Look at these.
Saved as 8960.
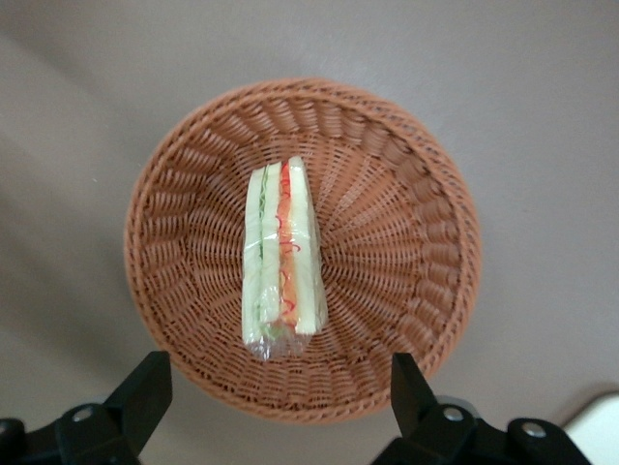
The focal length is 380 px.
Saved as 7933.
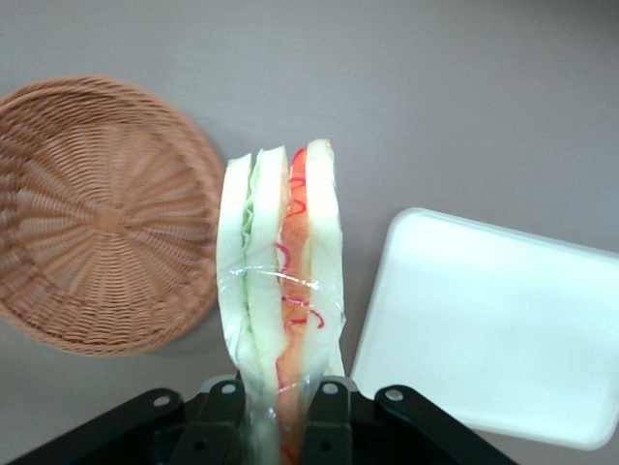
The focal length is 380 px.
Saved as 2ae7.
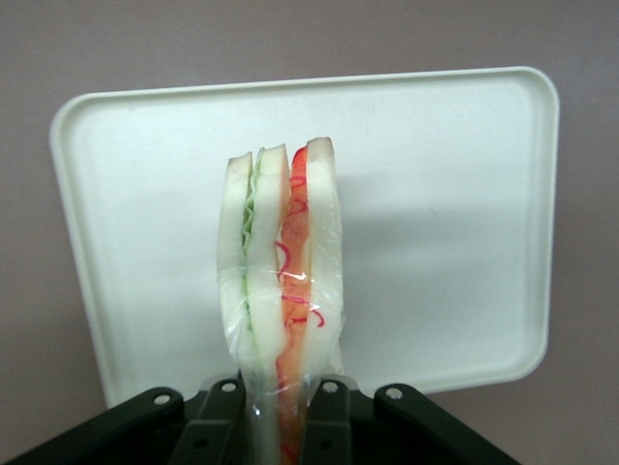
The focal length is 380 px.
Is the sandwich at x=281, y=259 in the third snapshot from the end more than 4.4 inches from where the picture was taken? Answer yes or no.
yes
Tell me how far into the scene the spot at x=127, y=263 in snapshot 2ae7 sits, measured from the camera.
Depth: 11.4 inches.
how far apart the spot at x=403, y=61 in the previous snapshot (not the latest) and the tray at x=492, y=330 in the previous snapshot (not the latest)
Somewhere around 14.0 inches.
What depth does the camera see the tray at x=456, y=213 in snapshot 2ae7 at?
Approximately 12.3 inches.
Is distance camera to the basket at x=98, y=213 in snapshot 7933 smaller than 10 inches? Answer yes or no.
no
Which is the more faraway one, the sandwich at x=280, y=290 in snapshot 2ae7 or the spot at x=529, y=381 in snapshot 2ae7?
Probably the spot at x=529, y=381 in snapshot 2ae7.
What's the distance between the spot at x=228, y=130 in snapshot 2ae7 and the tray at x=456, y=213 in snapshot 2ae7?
roughly 7.7 inches
